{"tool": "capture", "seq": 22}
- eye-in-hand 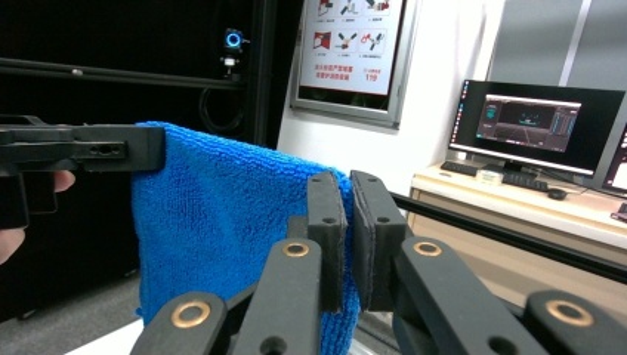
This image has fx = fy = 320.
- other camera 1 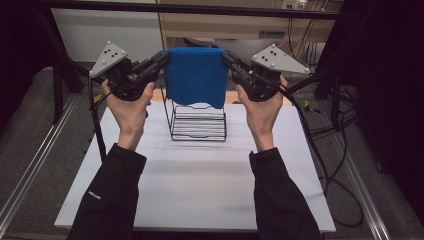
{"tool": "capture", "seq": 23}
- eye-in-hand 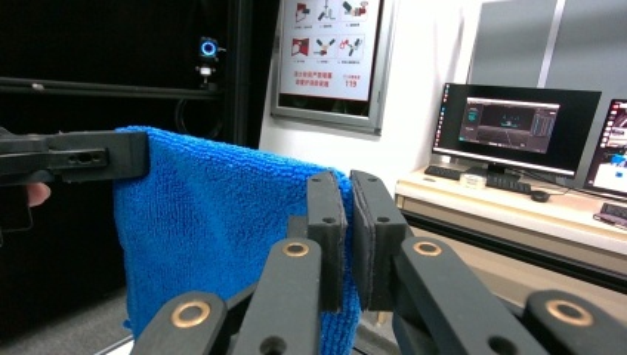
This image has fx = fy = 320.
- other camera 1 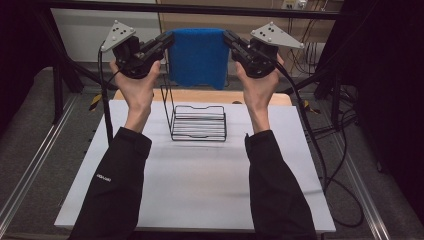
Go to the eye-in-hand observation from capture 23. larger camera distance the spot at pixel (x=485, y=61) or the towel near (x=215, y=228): spot at pixel (x=485, y=61)
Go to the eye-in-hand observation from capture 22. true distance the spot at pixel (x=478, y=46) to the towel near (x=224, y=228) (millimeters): 1934
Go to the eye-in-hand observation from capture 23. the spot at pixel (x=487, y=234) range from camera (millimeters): 929
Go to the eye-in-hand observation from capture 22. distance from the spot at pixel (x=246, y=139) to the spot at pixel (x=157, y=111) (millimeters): 408
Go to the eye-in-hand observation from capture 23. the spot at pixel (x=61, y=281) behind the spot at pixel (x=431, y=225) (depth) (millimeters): 319
